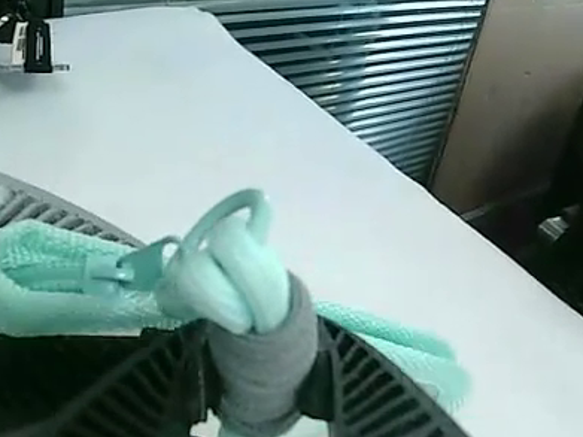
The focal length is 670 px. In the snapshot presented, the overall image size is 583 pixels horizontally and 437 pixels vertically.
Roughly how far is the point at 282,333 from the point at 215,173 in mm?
428

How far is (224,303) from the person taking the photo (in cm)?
11.8

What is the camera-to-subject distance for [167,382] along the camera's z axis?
107 mm

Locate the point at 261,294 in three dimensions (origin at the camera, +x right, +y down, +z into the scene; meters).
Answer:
(-0.005, 0.013, 0.118)

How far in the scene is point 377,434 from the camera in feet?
0.33

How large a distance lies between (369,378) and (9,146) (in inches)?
17.71

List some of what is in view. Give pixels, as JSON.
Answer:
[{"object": "zipper pull cord", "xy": [263, 370]}]

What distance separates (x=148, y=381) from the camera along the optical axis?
10.7 cm

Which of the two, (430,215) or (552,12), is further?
(552,12)

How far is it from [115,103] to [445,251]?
12.05 inches

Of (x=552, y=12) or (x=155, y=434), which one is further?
(x=552, y=12)

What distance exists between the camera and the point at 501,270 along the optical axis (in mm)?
544

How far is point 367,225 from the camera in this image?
21.38 inches

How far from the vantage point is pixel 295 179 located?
0.56 meters

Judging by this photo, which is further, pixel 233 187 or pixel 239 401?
pixel 233 187

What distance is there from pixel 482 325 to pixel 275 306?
1.307 feet

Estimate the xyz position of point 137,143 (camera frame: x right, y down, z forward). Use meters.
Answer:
(-0.125, -0.060, 0.544)

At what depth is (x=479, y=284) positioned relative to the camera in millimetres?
523
